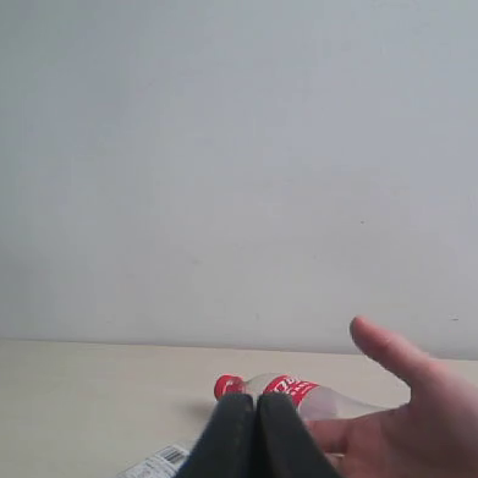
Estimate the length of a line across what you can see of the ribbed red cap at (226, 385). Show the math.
Actual size ~ 3.2 cm
Edges: (214, 389), (242, 380)
Apparent size = sqrt((242 - 214)**2 + (389 - 380)**2) = 29 px
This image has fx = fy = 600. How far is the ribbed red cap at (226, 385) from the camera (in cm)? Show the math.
Depth = focal length * actual size / apparent size = 600 * 3.2 / 29 = 66.2 cm
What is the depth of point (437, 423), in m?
0.267
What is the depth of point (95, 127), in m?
0.798
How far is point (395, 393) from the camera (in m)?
0.646
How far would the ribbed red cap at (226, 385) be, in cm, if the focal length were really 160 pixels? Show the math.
Depth = focal length * actual size / apparent size = 160 * 3.2 / 29 = 17.7 cm
